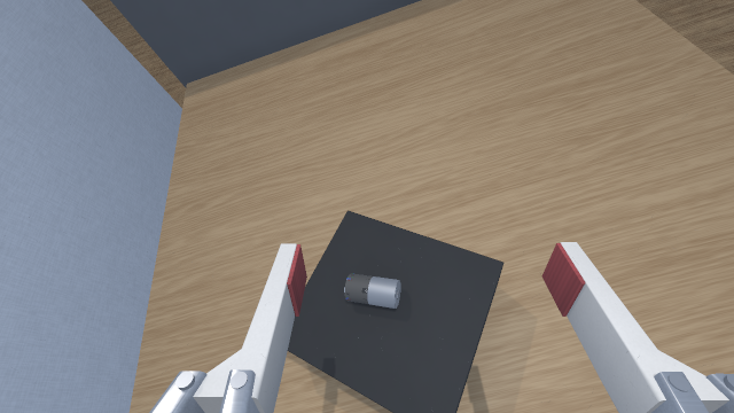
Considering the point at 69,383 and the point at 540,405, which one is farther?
the point at 69,383

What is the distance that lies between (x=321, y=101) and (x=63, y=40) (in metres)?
0.530

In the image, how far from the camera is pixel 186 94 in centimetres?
92.1

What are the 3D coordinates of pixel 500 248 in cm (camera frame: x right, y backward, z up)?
(20.0, -49.9, -6.3)

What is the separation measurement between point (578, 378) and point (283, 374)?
383 millimetres

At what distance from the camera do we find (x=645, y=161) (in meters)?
0.515

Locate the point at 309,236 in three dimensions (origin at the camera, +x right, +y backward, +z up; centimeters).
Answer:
(-10.2, -59.0, -5.4)

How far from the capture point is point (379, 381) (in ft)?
1.195

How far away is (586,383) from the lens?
0.394 metres

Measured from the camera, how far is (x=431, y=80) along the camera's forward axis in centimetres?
71.7

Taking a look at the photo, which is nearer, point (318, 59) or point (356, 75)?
point (356, 75)

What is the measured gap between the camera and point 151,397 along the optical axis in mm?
509

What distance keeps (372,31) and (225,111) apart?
428 mm

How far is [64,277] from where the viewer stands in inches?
21.60

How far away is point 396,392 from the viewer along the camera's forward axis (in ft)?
1.164

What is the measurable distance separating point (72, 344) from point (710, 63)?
3.800 feet

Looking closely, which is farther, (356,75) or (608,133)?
(356,75)

